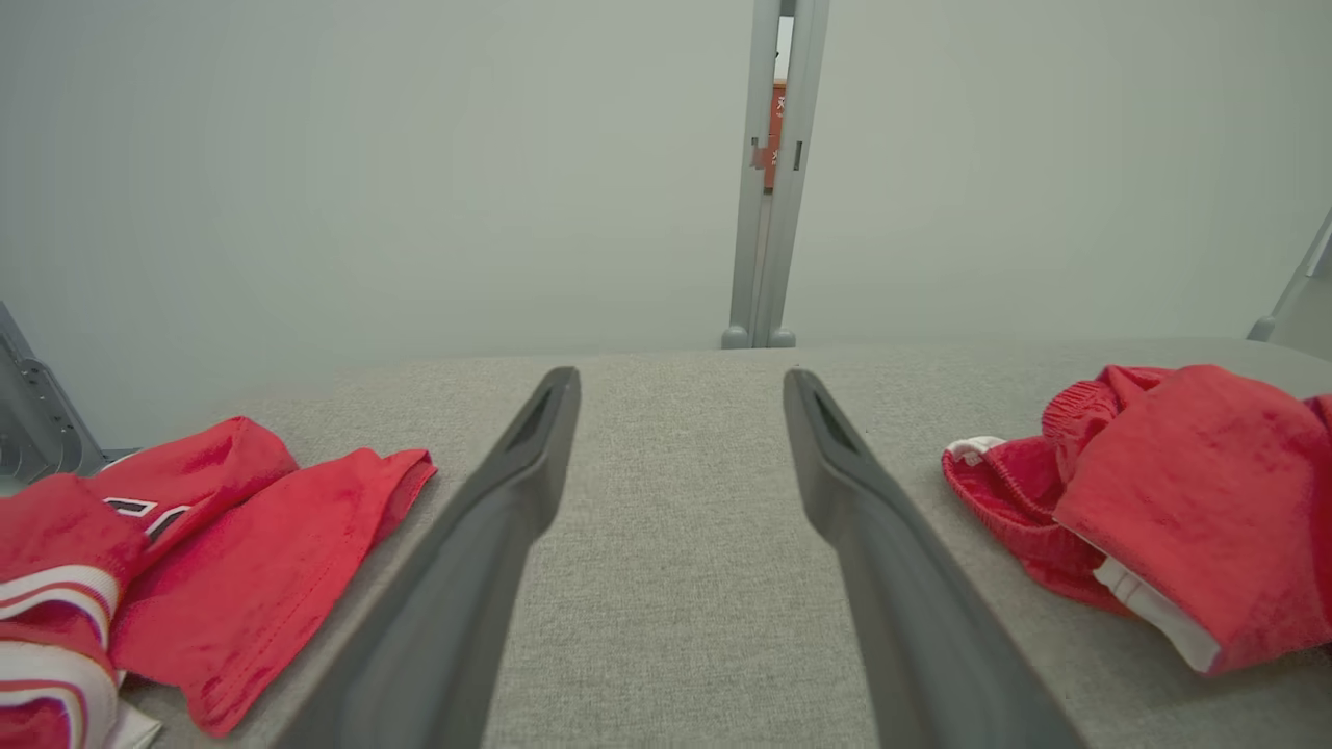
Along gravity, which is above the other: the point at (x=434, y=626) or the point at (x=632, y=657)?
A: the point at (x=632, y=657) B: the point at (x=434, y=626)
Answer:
B
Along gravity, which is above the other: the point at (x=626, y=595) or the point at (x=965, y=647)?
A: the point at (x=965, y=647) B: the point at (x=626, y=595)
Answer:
A
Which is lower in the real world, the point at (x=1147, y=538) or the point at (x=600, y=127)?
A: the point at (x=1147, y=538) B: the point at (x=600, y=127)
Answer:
A
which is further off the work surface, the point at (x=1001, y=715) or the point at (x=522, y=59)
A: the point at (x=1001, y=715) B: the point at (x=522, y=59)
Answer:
B
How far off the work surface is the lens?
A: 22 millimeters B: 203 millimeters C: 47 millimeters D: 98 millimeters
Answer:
B
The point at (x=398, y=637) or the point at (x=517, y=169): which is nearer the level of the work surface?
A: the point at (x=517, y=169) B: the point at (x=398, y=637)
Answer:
A
